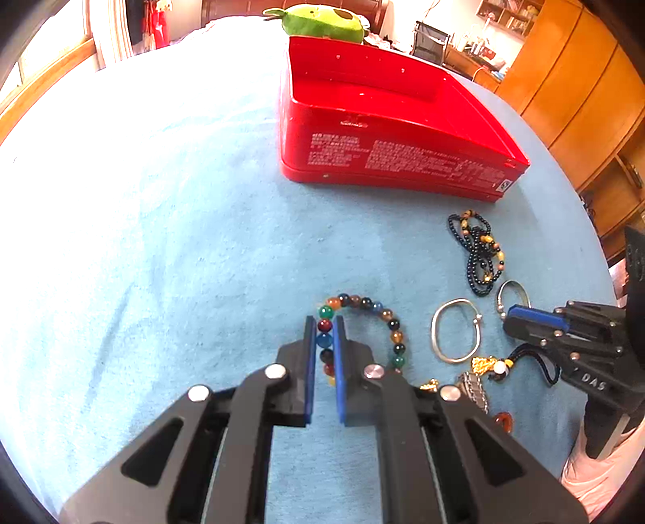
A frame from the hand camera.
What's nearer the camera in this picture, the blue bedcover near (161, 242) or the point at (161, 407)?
The point at (161, 407)
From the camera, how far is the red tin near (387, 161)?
17.4cm
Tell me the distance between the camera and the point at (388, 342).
14.7cm
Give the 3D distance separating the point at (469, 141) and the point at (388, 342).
16.5cm
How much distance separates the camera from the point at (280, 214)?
17.1cm
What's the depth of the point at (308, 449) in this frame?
11.1cm
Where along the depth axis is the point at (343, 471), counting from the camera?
10.7cm
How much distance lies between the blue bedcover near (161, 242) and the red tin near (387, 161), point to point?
17.6cm
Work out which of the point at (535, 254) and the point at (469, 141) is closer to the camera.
The point at (469, 141)
